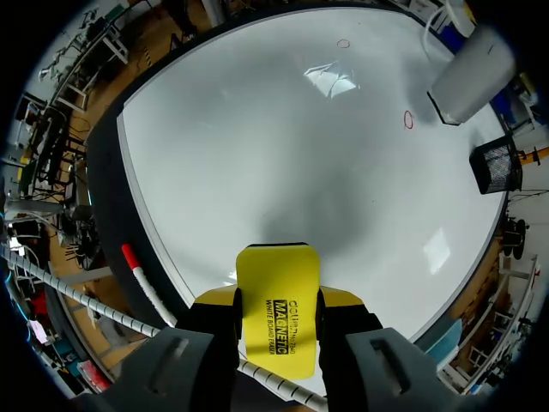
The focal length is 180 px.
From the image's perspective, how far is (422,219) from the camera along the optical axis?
0.165m

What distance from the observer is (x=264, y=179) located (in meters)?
0.175

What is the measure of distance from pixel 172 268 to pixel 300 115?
0.735 feet

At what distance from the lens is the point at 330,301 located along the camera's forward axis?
0.083m

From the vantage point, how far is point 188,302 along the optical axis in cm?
17.2

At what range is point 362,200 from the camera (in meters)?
0.170

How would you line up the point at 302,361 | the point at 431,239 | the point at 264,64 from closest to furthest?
the point at 302,361, the point at 431,239, the point at 264,64

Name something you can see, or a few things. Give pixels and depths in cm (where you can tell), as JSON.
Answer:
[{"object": "yellow eraser", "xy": [276, 304], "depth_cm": 9.5}, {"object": "black mesh cup", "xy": [497, 166]}]

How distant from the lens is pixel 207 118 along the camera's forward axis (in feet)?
0.601

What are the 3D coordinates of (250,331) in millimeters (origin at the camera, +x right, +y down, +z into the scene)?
(-17, 75, 93)

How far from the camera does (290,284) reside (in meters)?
0.097

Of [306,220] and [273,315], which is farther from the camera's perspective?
[306,220]

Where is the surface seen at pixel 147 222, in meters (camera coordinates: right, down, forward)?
(-0.160, 0.015, 0.179)

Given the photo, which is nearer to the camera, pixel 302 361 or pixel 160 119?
pixel 302 361

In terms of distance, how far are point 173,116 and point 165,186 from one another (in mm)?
97

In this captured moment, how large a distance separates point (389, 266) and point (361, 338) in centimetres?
14.6

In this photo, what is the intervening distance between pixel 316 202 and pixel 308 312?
0.106 metres

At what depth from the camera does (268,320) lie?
94 millimetres
